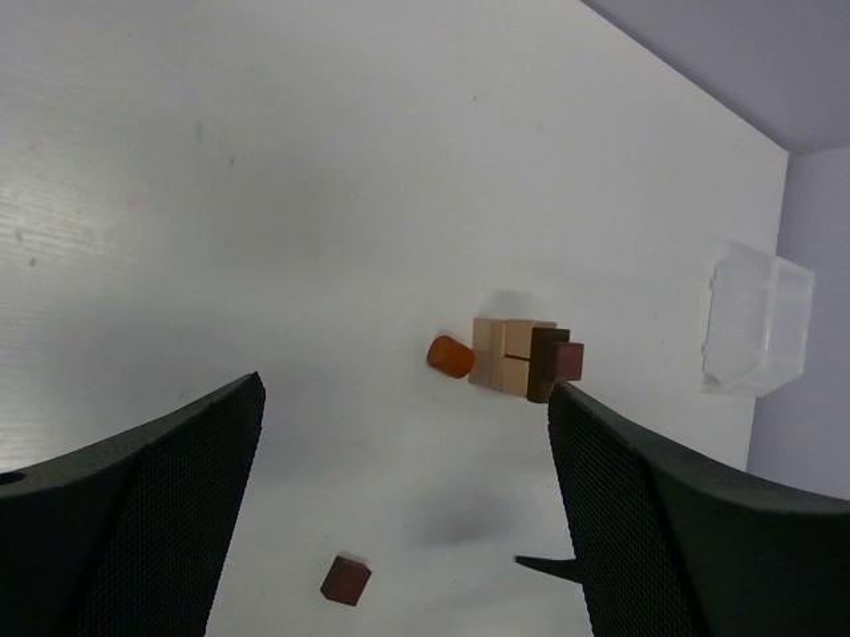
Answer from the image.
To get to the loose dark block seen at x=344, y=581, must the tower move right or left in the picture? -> Left
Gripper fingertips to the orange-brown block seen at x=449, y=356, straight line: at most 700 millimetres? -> Yes
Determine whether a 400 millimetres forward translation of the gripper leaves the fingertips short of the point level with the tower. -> No
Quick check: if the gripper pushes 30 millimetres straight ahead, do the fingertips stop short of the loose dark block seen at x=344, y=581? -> No
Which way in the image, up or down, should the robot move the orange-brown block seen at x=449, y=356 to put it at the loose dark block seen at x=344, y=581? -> Down
